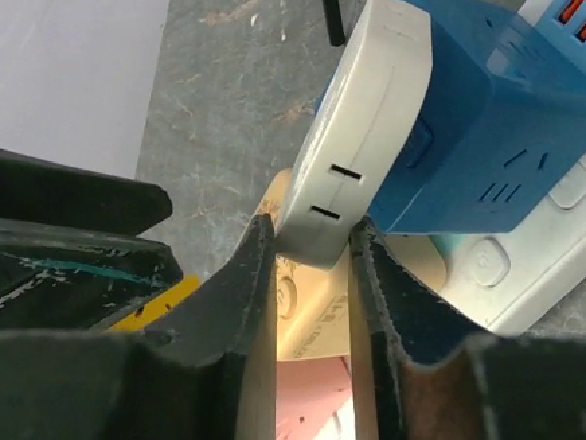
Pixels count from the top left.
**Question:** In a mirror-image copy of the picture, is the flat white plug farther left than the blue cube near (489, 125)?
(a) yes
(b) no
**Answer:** b

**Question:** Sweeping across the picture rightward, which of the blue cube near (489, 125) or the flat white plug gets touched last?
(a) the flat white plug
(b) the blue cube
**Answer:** b

